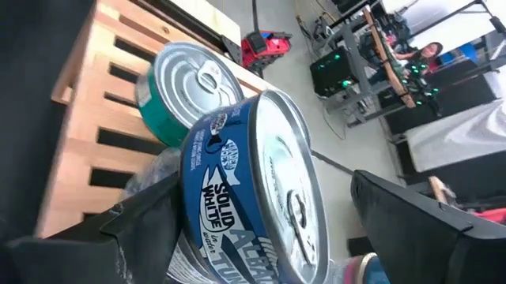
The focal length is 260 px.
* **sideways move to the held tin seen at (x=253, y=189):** Left by 0.01 m
